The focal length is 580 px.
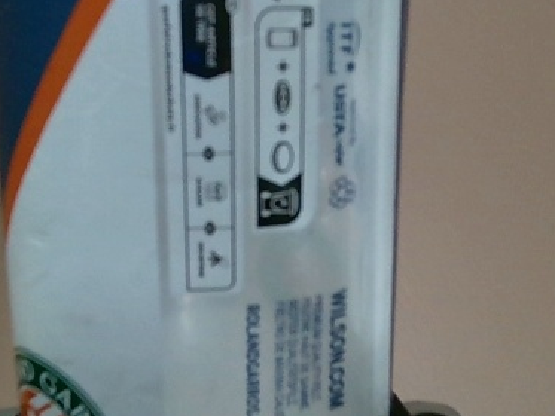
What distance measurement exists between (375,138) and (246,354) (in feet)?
0.132

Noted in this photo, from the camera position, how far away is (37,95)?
84 mm

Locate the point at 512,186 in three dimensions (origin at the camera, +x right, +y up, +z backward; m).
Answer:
(0.100, 0.010, -0.247)

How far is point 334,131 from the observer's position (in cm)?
9.0

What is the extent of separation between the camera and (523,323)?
0.841ft

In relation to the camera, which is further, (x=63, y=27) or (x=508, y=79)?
(x=508, y=79)

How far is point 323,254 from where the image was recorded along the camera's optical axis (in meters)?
0.094

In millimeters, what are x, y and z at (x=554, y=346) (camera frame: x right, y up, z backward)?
(120, -60, -259)

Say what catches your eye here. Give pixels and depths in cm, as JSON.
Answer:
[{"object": "tennis can", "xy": [207, 168], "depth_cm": 8.5}]

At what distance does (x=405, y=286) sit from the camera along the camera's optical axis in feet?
0.819

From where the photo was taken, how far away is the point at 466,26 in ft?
0.769

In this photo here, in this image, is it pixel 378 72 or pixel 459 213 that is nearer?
pixel 378 72

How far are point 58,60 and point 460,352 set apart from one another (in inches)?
8.78

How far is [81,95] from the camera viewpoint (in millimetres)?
82

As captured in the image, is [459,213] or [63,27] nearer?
[63,27]

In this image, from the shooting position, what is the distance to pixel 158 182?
0.085m

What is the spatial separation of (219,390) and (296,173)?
36 millimetres
